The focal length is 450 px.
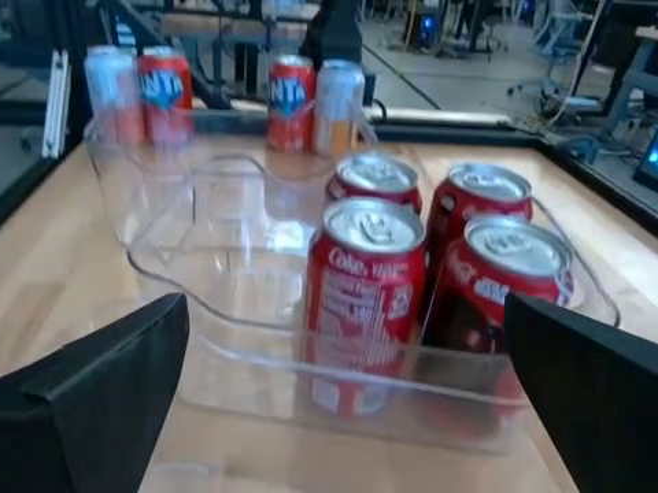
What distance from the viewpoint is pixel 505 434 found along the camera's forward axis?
27.1cm

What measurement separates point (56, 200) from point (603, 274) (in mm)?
583

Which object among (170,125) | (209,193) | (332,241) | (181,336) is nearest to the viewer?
(181,336)

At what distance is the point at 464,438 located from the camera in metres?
0.27

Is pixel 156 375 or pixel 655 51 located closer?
pixel 156 375

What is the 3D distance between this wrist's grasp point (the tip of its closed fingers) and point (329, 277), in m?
0.12

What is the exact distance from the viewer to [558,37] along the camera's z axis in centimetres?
464.8

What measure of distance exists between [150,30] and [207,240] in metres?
0.38

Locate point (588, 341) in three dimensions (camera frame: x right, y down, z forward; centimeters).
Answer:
(4.6, 1.7, 8.1)

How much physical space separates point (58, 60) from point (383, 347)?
63.2 cm

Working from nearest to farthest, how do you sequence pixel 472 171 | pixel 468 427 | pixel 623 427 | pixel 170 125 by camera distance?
pixel 623 427 < pixel 468 427 < pixel 472 171 < pixel 170 125

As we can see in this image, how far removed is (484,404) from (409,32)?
5497 millimetres

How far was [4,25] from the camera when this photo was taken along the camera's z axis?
10.692ft

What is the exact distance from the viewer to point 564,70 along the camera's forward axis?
4617 mm

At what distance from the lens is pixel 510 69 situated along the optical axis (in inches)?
196.31

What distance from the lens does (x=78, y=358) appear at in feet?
0.24

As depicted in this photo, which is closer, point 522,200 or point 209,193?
point 522,200

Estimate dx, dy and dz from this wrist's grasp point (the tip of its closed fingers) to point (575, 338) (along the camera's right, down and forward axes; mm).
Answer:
(39, -2, -25)

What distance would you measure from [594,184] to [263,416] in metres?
0.60

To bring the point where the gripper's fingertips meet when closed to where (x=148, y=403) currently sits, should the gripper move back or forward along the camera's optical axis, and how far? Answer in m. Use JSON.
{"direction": "back", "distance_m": 0.023}

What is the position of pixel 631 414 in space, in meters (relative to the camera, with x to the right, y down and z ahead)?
(0.048, 0.027, 0.072)

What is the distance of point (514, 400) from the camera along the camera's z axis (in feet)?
0.81

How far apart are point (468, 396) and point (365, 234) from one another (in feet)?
0.34

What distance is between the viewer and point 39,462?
0.06 metres

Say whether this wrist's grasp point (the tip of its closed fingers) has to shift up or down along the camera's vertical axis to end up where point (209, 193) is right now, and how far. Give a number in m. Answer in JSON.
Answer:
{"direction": "up", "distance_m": 0.065}

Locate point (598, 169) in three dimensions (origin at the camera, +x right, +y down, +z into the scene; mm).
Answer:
(405, -116, 690)

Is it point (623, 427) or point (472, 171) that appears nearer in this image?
point (623, 427)
